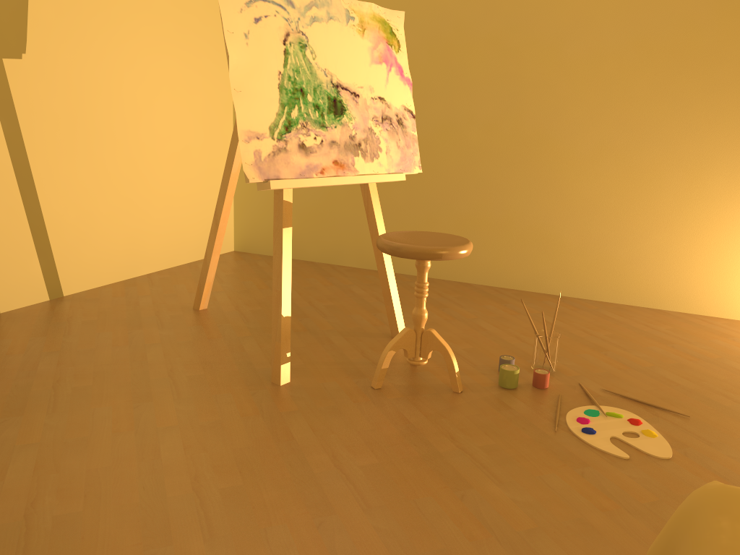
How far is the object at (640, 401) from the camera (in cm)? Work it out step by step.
Edge pixels: (602, 389), (690, 417)
True size ≈ 33.4 cm
Apparent size = √((690 - 602)² + (417 - 389)²) = 92 px
Focal length ≈ 640 px
Depth = focal length · true size / apparent size = 640 · 33.4 / 92 = 232.3 cm
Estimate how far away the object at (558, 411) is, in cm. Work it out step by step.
Edge pixels: (560, 394), (555, 430)
True size ≈ 12.6 cm
Apparent size = √((560 - 555)² + (430 - 394)²) = 36 px
Depth = focal length · true size / apparent size = 640 · 12.6 / 36 = 224.0 cm
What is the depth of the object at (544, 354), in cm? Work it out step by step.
Edge pixels: (556, 332), (551, 371)
True size ≈ 16.1 cm
Apparent size = √((556 - 551)² + (371 - 332)²) = 39 px
Depth = focal length · true size / apparent size = 640 · 16.1 / 39 = 264.2 cm
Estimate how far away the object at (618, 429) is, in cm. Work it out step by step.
Edge pixels: (567, 412), (672, 453)
True size ≈ 37.1 cm
Apparent size = √((672 - 567)² + (453 - 412)²) = 113 px
Depth = focal length · true size / apparent size = 640 · 37.1 / 113 = 210.1 cm
